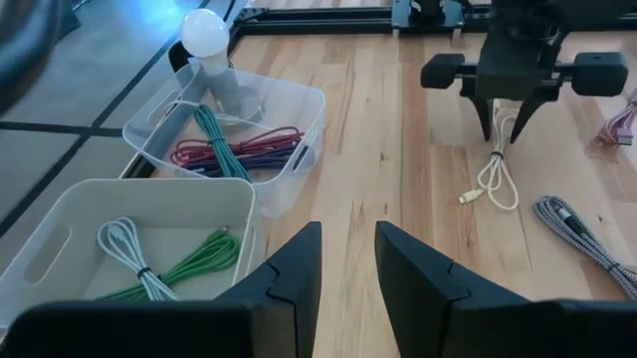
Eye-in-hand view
Prompt: Compared with the right side of the image, does the left side show less or more of the white bin @ [63, 268]?
Response: More.

Prompt: Which side, left or right, should the arm veer to deliberately nudge the white bulb-shaped lamp?
Response: Left.

Prompt: If the white bulb-shaped lamp were nudged toward the picture's centre line, which way would it travel, left or right?
Response: Right.

